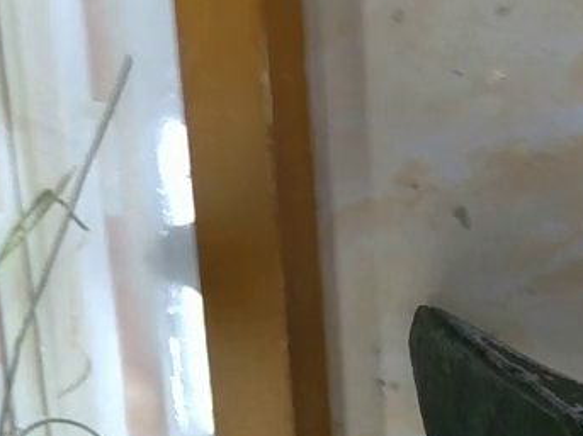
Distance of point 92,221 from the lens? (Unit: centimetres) Point 92,221 sits about 17.7 centimetres away.
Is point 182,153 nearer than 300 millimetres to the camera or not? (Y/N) Y.
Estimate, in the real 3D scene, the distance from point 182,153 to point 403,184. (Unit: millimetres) Straight line: 49 millimetres.
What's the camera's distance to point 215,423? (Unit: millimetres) It's 170 millimetres away.
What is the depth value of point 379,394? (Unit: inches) 6.4 inches, roughly.
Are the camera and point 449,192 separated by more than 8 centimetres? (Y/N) Y.
